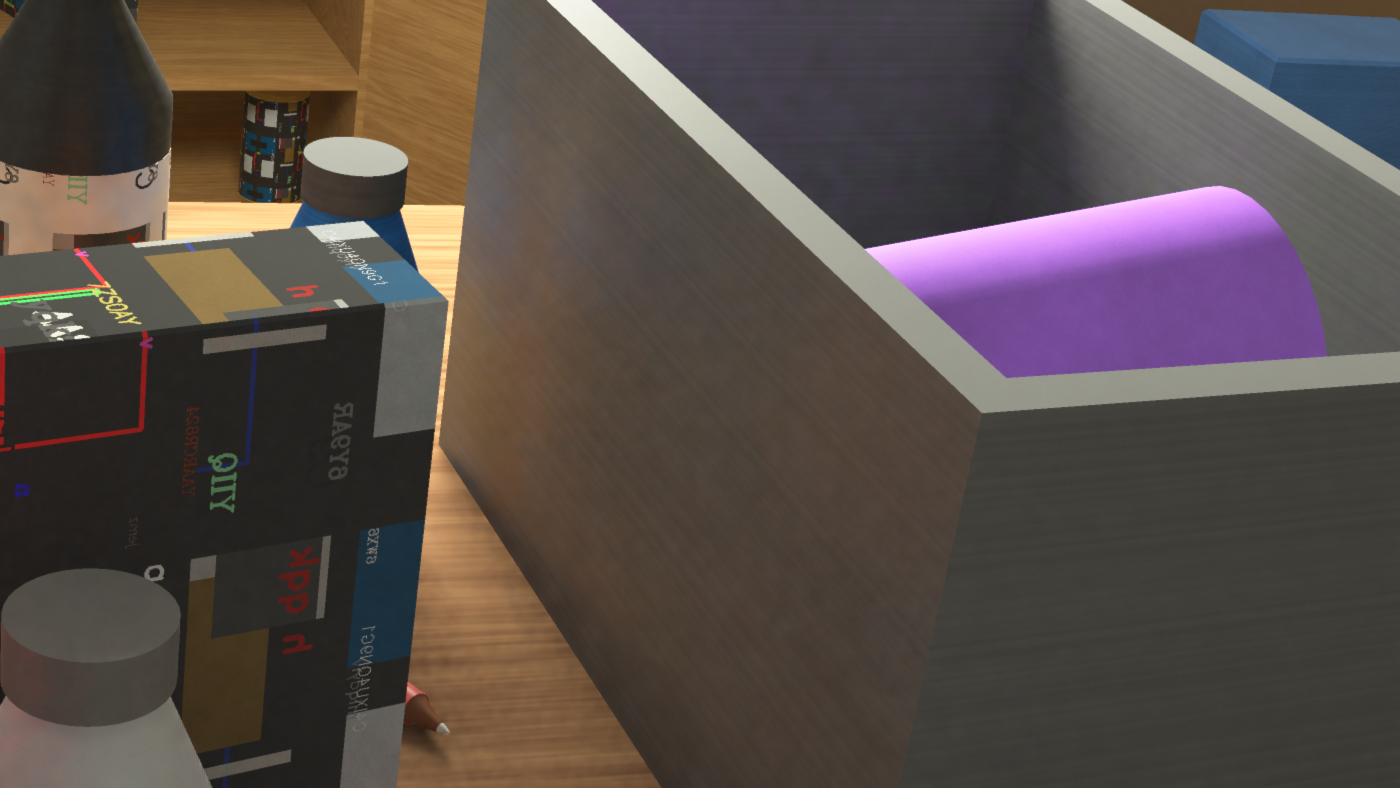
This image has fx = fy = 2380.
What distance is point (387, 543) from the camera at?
480 mm
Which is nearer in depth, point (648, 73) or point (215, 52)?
point (648, 73)
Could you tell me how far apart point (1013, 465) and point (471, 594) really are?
263 mm
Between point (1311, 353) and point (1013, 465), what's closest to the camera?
point (1013, 465)
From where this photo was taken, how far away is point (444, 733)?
636 mm
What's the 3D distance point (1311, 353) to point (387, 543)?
241 mm
